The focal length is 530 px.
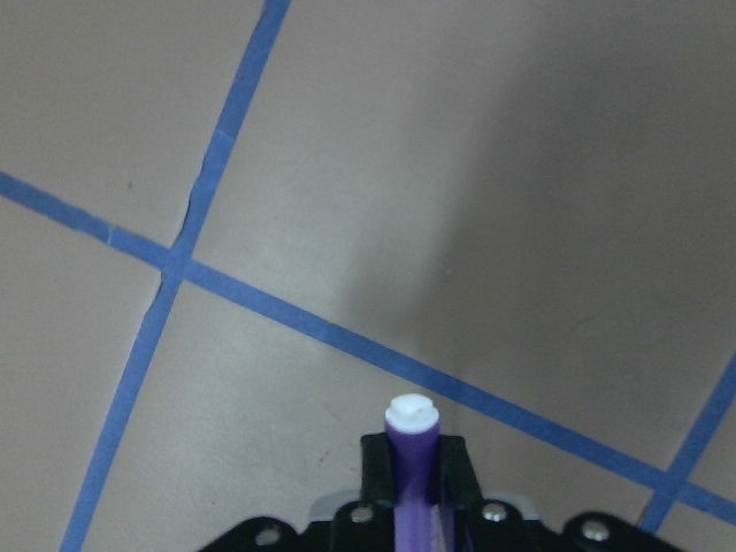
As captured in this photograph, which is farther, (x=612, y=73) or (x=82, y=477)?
(x=82, y=477)

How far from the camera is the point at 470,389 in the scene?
23.5 centimetres

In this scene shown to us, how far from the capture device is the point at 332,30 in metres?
0.214

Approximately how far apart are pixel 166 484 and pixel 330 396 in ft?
0.297

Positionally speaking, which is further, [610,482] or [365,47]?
[610,482]

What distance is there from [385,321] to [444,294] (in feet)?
0.092

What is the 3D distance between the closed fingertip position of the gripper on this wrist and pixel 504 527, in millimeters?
53

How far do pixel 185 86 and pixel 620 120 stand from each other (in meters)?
0.178

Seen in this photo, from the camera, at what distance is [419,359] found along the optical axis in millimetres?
234

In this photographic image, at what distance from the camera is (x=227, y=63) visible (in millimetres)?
219

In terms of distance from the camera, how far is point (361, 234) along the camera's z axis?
0.746ft

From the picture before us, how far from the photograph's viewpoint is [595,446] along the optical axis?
23.6cm

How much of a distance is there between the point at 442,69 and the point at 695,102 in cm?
10.1

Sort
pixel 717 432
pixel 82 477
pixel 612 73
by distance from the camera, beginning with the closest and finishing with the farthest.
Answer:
pixel 612 73 < pixel 717 432 < pixel 82 477

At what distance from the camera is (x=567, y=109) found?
0.703 feet

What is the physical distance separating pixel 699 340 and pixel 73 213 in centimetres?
27.5

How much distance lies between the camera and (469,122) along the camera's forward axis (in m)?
0.217

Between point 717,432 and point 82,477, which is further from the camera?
point 82,477

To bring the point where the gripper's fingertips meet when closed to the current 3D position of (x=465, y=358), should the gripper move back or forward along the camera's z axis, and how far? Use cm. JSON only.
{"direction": "forward", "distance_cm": 7.3}

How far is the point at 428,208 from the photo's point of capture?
0.224m

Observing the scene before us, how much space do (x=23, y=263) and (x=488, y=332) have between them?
0.208 meters

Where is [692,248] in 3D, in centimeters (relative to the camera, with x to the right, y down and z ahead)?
(13.3, -1.2, 22.0)

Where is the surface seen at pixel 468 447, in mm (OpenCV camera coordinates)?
(44, 76, 239)

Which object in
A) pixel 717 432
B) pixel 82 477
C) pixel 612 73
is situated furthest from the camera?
pixel 82 477

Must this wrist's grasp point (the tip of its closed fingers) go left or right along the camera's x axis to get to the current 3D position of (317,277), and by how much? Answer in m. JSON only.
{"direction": "left", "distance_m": 0.035}

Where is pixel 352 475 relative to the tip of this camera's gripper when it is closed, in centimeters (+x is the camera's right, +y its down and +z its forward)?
(-2.1, 3.3, 8.5)

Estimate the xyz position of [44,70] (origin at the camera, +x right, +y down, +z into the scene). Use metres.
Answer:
(-0.138, -0.087, 0.223)
